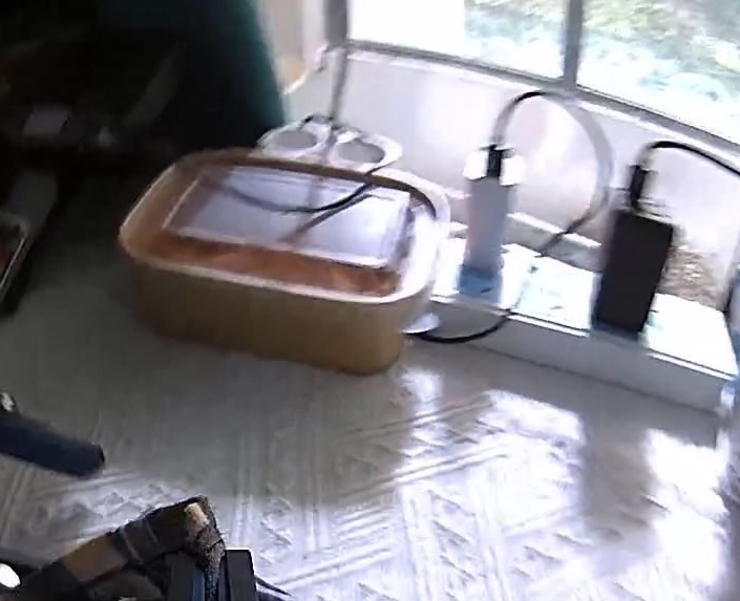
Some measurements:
From where the camera stands, is point (660,277) or point (139,470) closer?
point (139,470)
I'd like the distance from the camera to point (668,87).
65.3 inches
distance from camera to point (651,321)?
13.6 inches
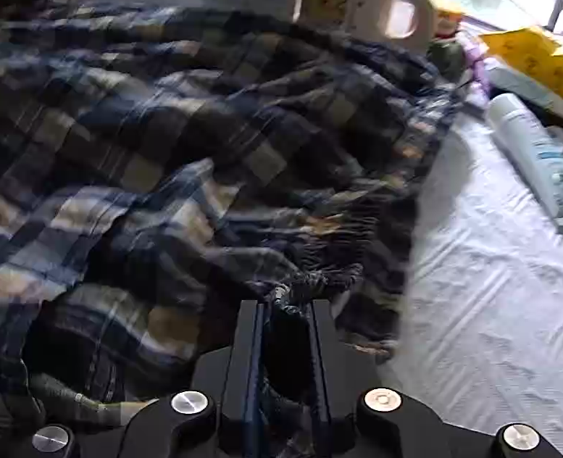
From where the camera stands, is point (429,418) or point (104,124) closer?
point (429,418)
I'd like the distance from the camera to point (556,246).
9.1 inches
distance from camera to point (550,420)?
5.8 inches
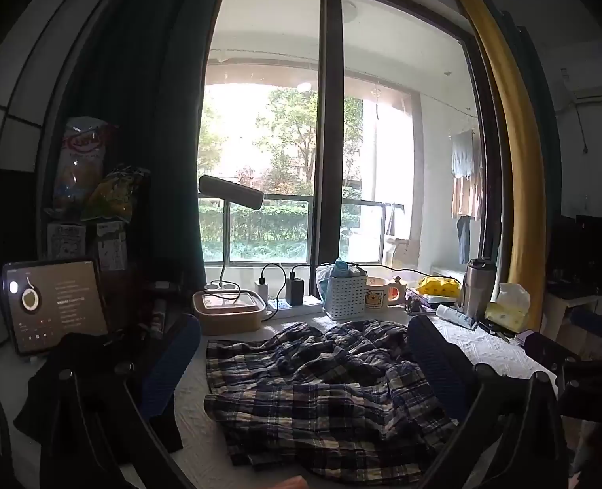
From where the camera stands, is point (466,374) or point (440,214) closer?
point (466,374)
I'd like the distance from the camera to point (286,152).
29.2 inches
distance from camera to point (456,355)?
2.8 inches
